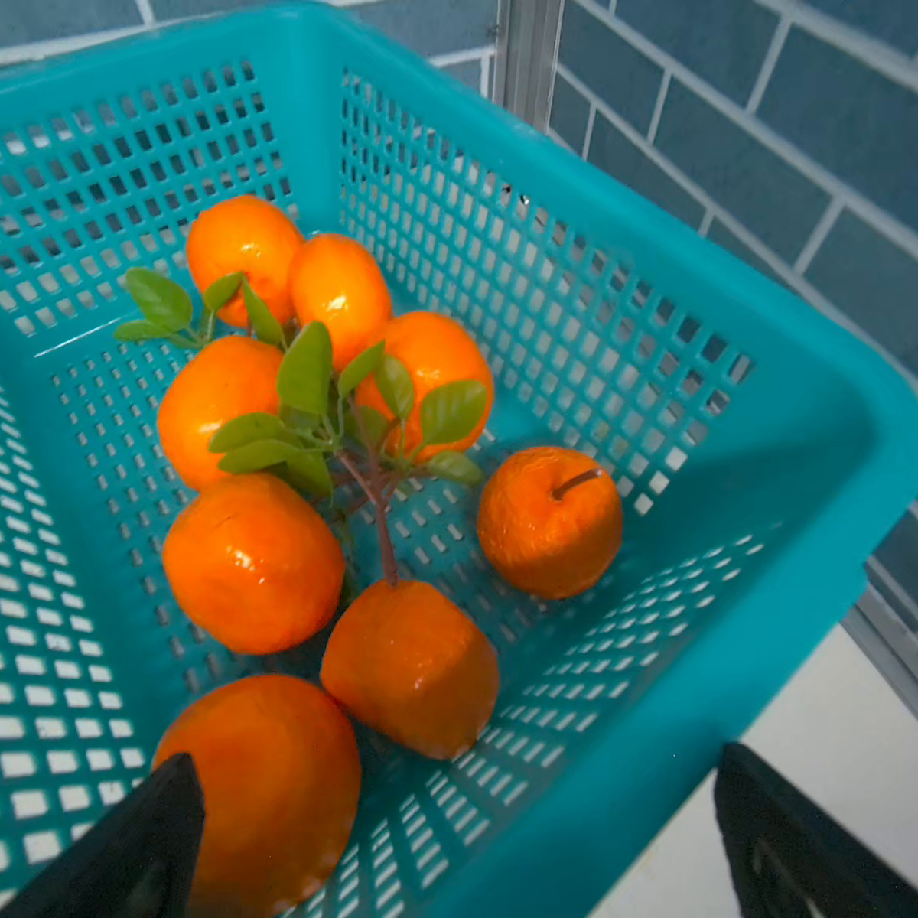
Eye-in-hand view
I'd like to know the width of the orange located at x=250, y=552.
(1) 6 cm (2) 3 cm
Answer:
1
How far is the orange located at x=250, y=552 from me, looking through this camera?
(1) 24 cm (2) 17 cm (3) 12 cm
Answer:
2
